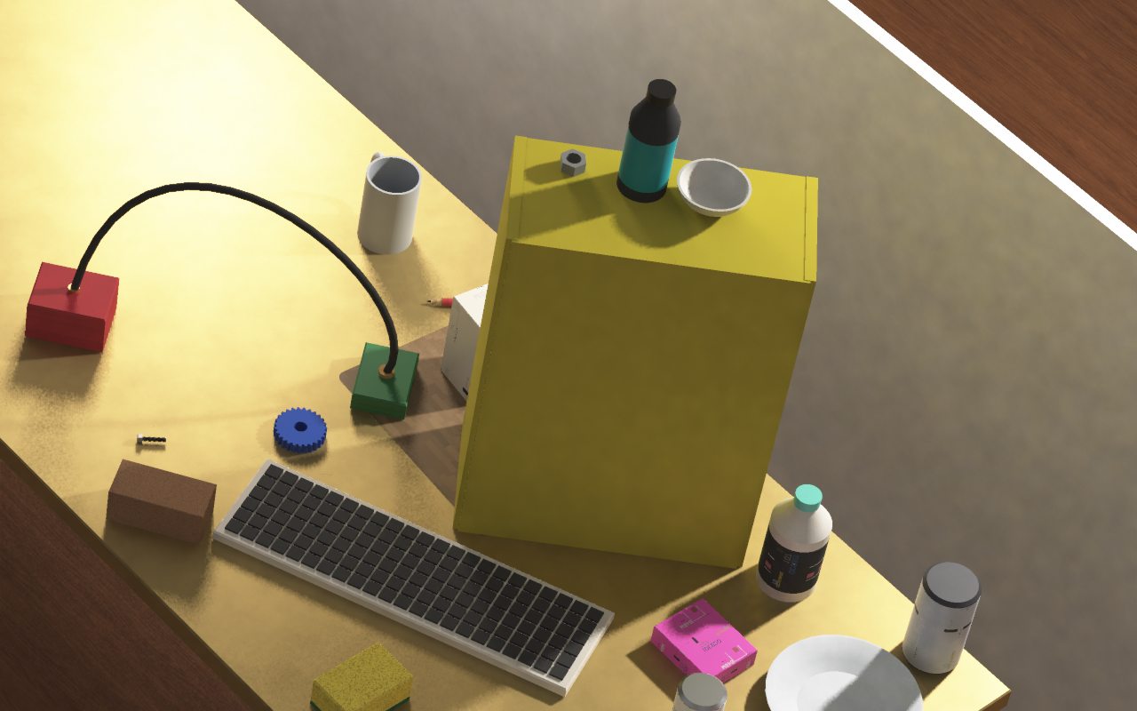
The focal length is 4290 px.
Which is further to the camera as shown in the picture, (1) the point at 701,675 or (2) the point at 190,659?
(2) the point at 190,659

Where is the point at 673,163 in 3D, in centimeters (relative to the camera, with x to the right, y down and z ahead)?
(11.3, -20.5, 460.0)

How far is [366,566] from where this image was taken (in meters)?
4.73

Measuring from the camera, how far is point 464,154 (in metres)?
5.77

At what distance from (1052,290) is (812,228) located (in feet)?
1.69

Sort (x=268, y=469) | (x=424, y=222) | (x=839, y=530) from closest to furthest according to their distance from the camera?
(x=268, y=469) → (x=424, y=222) → (x=839, y=530)

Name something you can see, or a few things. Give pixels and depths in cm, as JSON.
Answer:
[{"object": "can", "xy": [942, 618], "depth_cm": 469.2}, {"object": "nut", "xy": [572, 158], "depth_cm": 457.6}]

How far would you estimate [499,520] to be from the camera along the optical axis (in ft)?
15.72

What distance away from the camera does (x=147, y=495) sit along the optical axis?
4.72m

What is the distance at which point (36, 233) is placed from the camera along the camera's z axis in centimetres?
504.0

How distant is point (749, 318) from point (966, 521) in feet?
2.73

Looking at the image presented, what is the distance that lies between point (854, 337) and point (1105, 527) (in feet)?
1.37

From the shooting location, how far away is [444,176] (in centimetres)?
583.1

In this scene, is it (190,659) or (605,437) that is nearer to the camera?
(605,437)

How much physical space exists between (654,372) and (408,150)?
1.33 metres

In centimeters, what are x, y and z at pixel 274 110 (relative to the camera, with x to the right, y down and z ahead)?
(-35.9, -29.9, 524.2)

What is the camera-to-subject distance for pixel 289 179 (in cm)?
516.2

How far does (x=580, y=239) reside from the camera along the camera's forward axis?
4500mm
